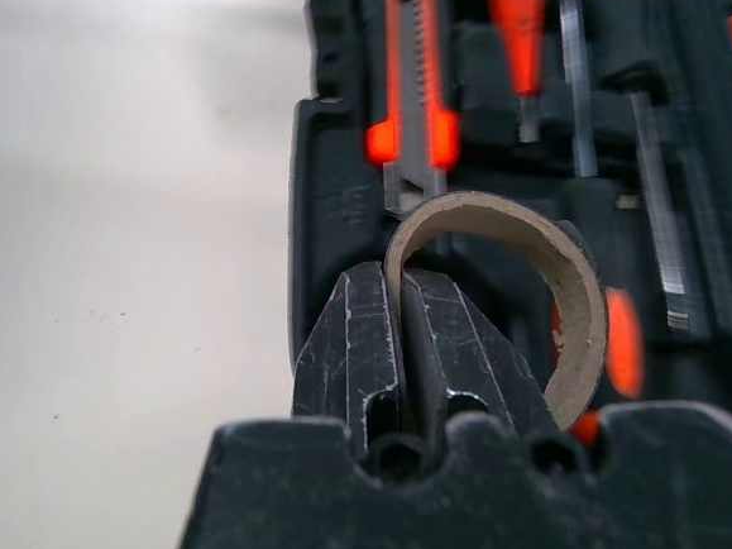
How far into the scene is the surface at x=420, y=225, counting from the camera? Roughly 11.0 cm
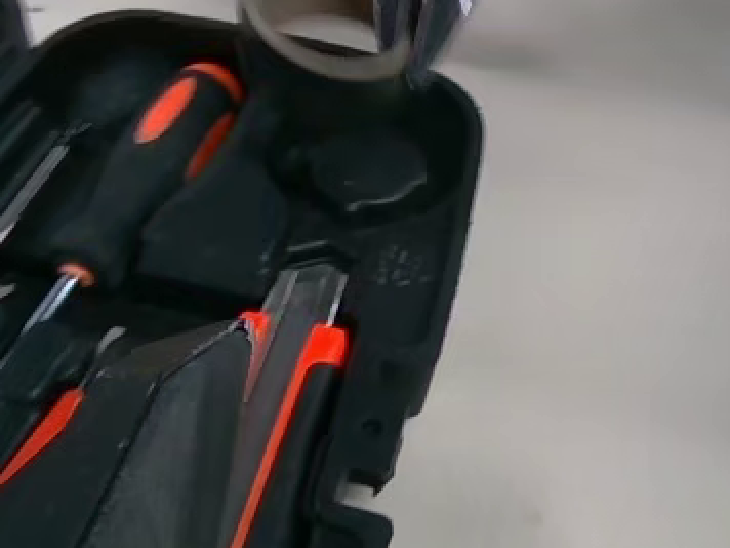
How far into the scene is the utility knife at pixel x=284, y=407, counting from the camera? Roughly 18.7 cm
